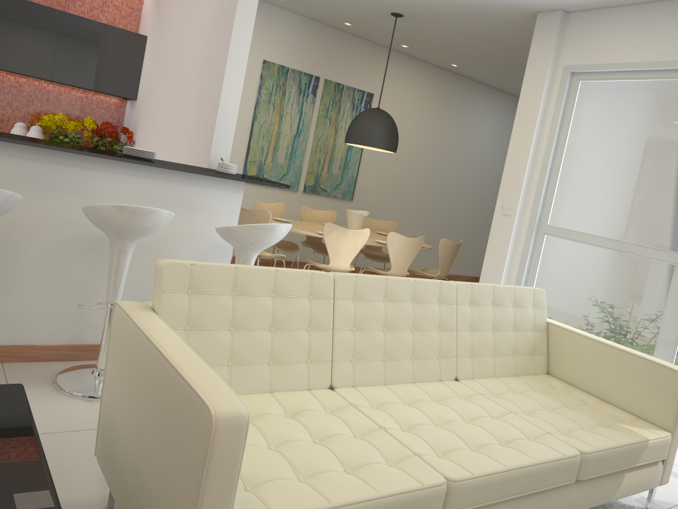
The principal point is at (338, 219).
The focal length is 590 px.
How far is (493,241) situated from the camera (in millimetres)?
5582

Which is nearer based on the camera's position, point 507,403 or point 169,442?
point 169,442

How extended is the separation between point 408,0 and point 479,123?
3.85 metres

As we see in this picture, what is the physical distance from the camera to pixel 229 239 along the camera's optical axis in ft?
11.1

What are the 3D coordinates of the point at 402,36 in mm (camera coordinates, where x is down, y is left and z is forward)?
(-2297, -791, 7335)

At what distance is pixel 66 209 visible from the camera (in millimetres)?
3242

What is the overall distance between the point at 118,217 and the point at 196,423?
166 cm

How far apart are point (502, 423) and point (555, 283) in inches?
115

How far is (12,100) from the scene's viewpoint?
5694 mm

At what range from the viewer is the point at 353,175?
8.13 m

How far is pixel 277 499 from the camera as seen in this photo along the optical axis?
5.37ft

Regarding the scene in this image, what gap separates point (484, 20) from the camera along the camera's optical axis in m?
6.06

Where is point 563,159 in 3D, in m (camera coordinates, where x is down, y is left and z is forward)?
(-0.54, -2.01, 5.25)

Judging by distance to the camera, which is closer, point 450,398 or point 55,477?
point 55,477

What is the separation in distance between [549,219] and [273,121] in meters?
3.58

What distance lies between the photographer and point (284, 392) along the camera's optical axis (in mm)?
2382

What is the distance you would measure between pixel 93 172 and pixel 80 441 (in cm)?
145

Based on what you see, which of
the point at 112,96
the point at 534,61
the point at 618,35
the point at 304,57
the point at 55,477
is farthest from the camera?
the point at 304,57

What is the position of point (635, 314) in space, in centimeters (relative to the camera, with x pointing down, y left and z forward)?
(74, -232, 458)

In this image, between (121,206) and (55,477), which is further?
(121,206)

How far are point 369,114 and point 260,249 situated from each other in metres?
3.28

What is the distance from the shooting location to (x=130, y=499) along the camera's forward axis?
1.81 meters

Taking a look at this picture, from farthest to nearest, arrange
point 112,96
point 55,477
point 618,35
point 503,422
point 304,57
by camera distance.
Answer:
point 304,57 > point 112,96 > point 618,35 > point 503,422 > point 55,477
